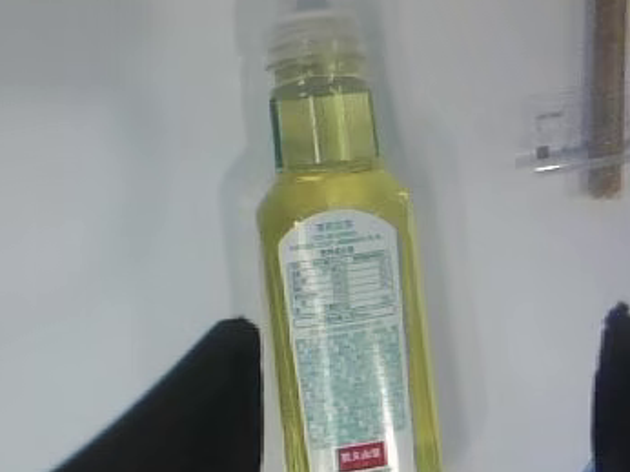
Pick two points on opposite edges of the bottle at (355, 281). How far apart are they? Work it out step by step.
True size ≈ 5.8 cm
Opposite edges: (265, 292), (418, 274)
Size in pixels = √((418 − 265)² + (292 − 274)²) = 154 px
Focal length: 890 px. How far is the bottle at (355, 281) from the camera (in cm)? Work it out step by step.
Distance = focal length × true size ÷ size in pixels = 890 × 5.8 ÷ 154 = 33.5 cm
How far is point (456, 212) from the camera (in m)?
0.39
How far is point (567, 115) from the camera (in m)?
0.40
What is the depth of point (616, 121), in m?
0.40
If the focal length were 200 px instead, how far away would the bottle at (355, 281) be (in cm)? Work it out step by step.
Distance = focal length × true size ÷ size in pixels = 200 × 5.8 ÷ 154 = 7.5 cm
